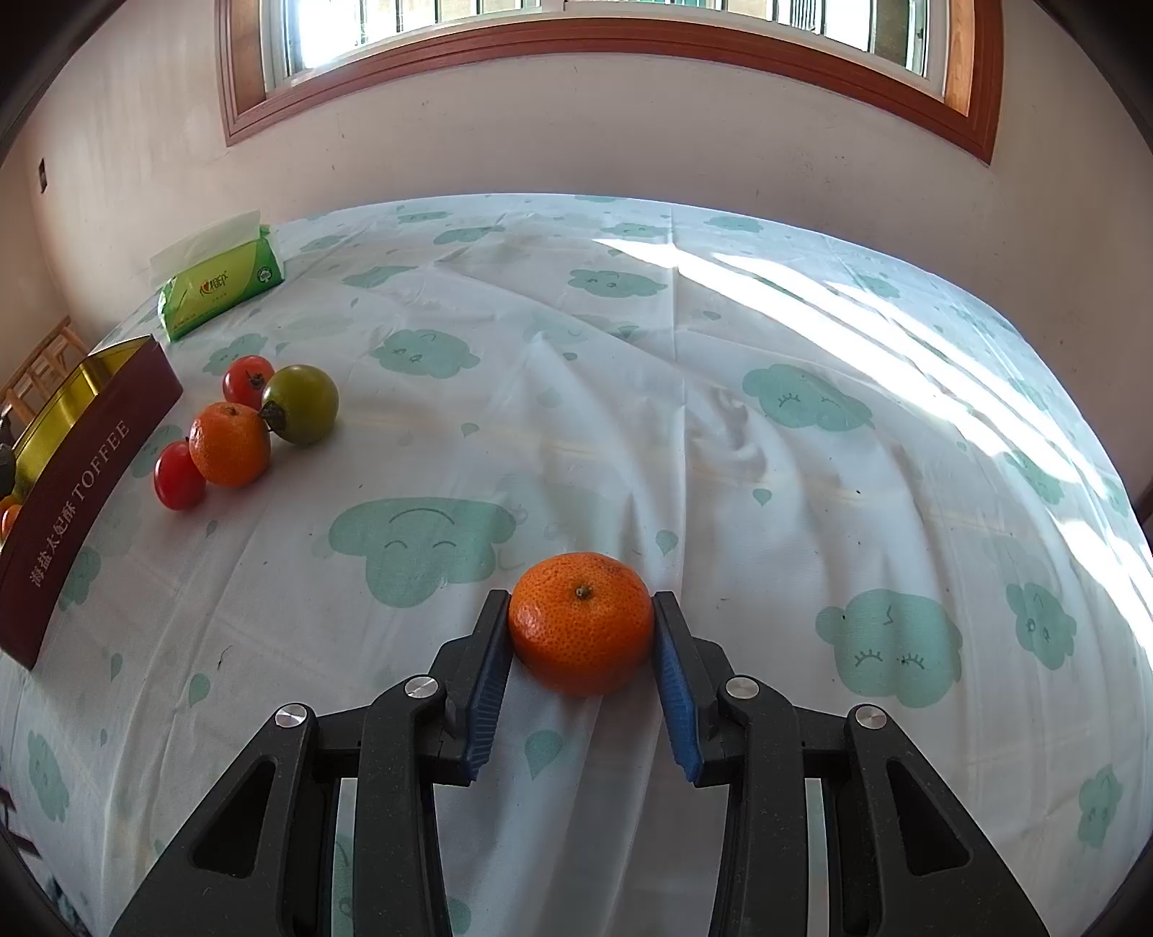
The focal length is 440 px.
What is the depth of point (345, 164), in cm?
60.8
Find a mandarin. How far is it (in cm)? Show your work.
Location: (578, 610)
Edges: (509, 624), (653, 624)
Span in the image = 653 - 509 = 144 px
Physical span ≈ 3.5 cm
Distance from the camera = focal length × physical span / span in the image = 440 × 3.5 / 144 = 10.7 cm
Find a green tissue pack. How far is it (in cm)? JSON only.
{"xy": [238, 242], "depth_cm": 26.7}
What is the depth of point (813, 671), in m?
0.11
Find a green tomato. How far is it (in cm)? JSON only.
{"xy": [297, 401], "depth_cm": 15.5}
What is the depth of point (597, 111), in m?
0.50
